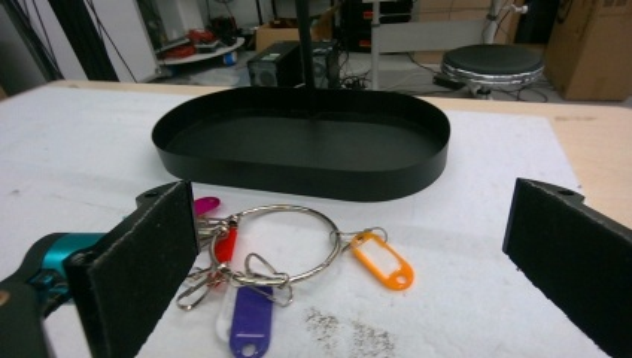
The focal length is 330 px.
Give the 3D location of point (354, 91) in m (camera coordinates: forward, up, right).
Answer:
(0.369, 0.099, 0.044)

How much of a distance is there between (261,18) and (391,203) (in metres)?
3.509

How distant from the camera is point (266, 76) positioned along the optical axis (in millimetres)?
1663

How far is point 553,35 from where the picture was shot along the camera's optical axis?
2024 millimetres

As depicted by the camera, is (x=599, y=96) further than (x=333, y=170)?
Yes

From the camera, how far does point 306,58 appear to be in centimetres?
34.8

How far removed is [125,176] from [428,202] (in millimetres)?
286

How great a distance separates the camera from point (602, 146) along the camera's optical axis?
0.309 meters

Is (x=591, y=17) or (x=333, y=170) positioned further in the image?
(x=591, y=17)

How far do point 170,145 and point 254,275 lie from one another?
0.228 metres

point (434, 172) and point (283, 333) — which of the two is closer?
point (283, 333)

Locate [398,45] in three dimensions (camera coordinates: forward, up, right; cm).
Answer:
(183.2, 75.5, 47.2)

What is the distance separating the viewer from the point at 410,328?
0.174 metres

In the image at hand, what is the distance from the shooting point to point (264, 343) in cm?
17.0

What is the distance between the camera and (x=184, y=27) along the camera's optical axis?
280.4 centimetres

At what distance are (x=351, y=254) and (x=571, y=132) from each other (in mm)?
289

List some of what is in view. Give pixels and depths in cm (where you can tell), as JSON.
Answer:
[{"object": "purple tag", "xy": [246, 319], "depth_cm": 17.9}, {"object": "key ring", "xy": [275, 246]}, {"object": "orange tag", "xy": [383, 261], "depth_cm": 21.1}, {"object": "black tray", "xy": [298, 175], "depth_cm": 26.1}]

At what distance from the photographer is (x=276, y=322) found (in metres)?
0.184
